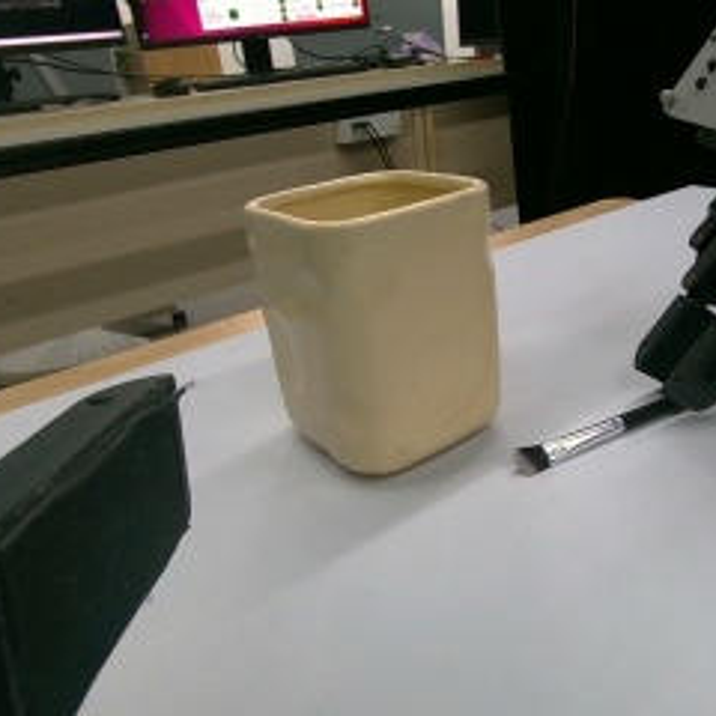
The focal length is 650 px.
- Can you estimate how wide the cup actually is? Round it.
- about 0.10 meters
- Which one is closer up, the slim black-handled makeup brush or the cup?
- the cup
